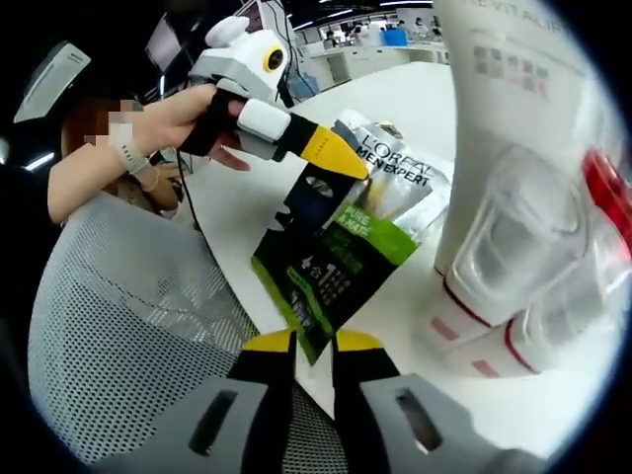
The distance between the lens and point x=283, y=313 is 14.9 centimetres.
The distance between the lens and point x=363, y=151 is 14.2 centimetres.
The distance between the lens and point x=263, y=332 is 14.7 centimetres.
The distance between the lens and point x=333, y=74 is 284.5 centimetres.
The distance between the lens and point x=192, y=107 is 11.8 centimetres.
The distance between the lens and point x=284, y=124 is 11.4 centimetres.
